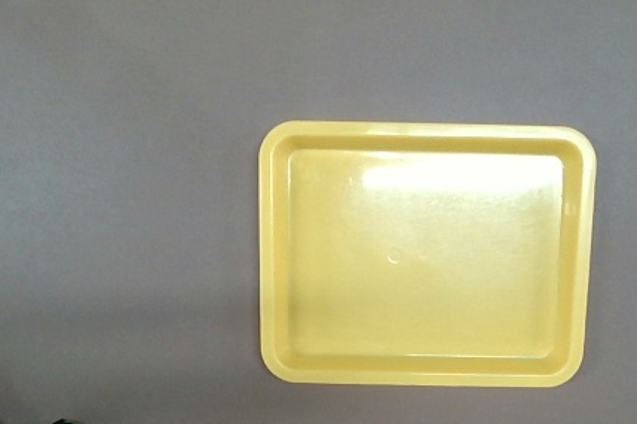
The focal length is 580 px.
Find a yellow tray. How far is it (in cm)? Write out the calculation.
Pixel: (425, 246)
Edges: (259, 251), (588, 257)
Size in the image = sqrt((588 - 259)^2 + (257 - 251)^2) = 329 px
Physical size ≈ 33.3 cm
Depth = focal length * physical size / size in the image = 580 * 33.3 / 329 = 58.7 cm
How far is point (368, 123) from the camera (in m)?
0.569
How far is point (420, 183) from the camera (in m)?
0.594
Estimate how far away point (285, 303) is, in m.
0.609
